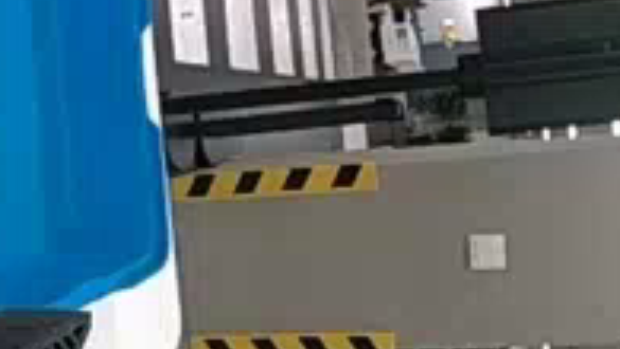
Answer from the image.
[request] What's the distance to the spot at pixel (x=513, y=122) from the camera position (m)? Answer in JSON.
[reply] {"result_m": 1.815}
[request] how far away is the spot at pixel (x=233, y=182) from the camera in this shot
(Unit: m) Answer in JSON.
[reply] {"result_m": 2.657}
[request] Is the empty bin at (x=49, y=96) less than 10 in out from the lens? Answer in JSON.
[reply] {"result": false}
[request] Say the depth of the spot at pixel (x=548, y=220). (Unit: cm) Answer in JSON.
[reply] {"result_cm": 243.5}
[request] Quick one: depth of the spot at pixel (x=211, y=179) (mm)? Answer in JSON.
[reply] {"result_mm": 2682}
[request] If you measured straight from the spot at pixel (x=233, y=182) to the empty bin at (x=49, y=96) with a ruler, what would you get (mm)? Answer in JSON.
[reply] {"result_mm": 2107}
